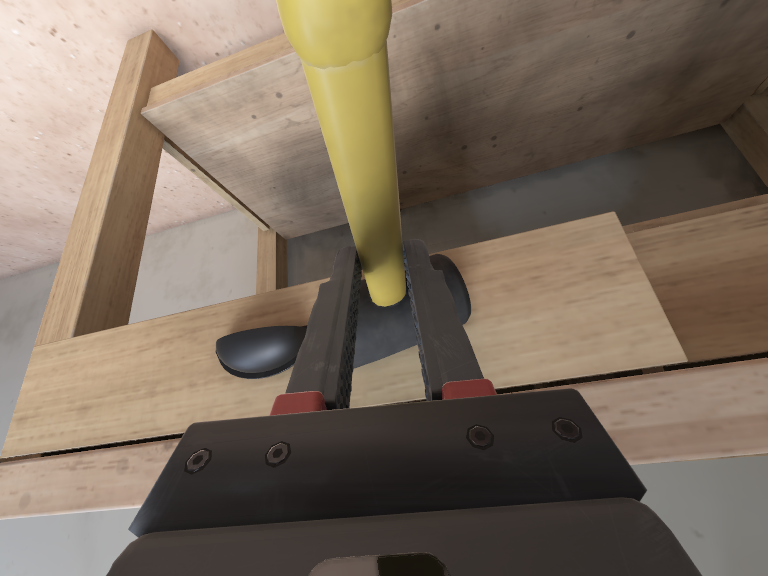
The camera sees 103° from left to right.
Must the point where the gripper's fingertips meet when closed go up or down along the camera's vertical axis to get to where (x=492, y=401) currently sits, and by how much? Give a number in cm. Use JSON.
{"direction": "down", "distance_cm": 4.0}

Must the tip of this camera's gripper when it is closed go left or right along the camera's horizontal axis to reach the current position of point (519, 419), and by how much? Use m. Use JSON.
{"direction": "right", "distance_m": 0.026}

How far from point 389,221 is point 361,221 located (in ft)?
0.041

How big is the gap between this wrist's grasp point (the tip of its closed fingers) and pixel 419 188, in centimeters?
77.8

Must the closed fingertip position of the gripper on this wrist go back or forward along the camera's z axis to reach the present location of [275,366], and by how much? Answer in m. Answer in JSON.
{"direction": "forward", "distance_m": 0.097}

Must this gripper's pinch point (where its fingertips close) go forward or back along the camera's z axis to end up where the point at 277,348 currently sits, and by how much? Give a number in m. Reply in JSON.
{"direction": "forward", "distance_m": 0.089}

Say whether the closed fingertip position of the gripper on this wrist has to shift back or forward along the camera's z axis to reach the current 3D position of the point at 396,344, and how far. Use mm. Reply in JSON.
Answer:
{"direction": "forward", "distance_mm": 33}

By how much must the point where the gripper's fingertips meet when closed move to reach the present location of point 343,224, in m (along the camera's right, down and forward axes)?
(-0.141, -0.206, 0.905)

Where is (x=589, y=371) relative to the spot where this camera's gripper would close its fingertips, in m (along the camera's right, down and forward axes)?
(0.142, 0.074, 0.042)

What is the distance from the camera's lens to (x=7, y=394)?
1.217 meters

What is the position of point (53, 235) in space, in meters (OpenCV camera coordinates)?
(-1.351, -0.215, 1.245)

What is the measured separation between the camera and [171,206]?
46.33 inches

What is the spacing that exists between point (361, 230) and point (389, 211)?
0.015 m

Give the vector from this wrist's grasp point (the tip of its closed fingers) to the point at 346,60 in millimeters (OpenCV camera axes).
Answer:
(-8, -39, -92)

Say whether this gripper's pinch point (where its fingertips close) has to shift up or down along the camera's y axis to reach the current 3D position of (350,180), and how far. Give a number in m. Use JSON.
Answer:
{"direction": "up", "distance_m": 0.021}

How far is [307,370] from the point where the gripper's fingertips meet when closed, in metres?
0.092

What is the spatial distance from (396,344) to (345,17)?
0.166 m

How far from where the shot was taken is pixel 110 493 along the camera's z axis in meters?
0.266

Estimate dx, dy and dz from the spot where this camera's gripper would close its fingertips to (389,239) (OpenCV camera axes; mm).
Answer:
(4, -5, -28)

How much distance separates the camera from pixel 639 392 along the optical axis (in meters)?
0.194
